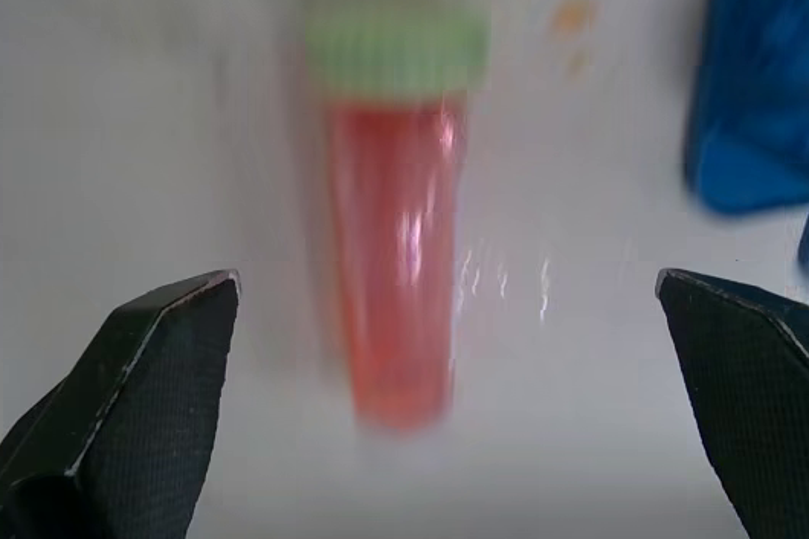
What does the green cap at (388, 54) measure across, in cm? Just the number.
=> 1.8
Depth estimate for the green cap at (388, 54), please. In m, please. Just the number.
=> 0.119
